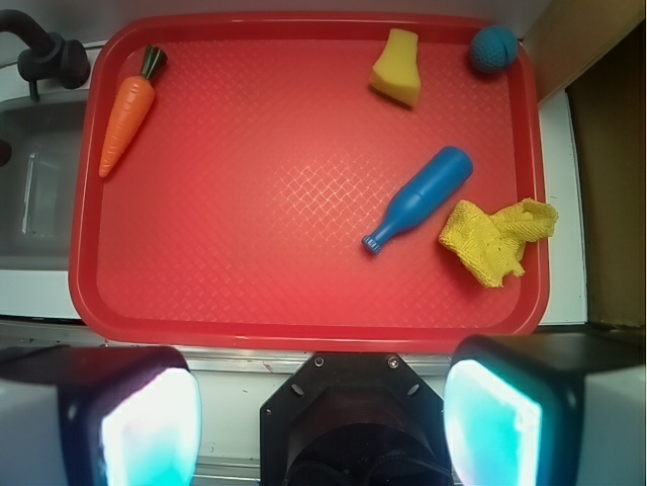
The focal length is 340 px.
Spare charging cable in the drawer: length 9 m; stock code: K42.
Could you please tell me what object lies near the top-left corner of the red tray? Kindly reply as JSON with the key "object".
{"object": "carrot"}
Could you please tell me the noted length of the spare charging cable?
9 m
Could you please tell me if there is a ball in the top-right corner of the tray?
Yes, there is a ball in the top-right corner of the tray.
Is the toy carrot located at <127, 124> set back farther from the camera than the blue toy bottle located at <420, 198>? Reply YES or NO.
YES.
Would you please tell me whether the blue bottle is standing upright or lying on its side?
Lying on its side
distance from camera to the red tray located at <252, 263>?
About 0.306 meters.
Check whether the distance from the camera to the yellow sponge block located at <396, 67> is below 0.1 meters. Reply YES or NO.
NO.
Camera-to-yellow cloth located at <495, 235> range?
The yellow cloth located at <495, 235> sits about 0.255 meters away.
